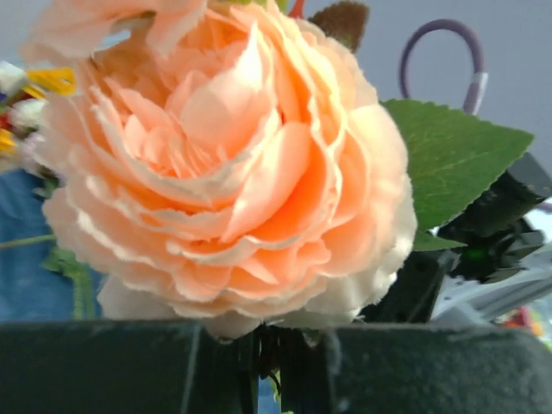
Q: What's the camera-distance offset of the spot at pixel (493, 20) beyond the spot at pixel (246, 262) in cm? A rough figure will do. Tell me briefly.
A: 50cm behind.
Q: Does the lowest bloom at (249, 207) appear closer to the camera than the spot at pixel (3, 194) in this picture? Answer yes or no.
A: Yes.
Q: How far away does the spot at pixel (121, 221) sit from the point where this was shot in cm? A rough figure will do. Tell me briefly.
A: About 7cm.
Q: Quick one: depth of the spot at pixel (546, 108) in cm? A rough figure will do. Tell me briefly.
A: About 58cm.
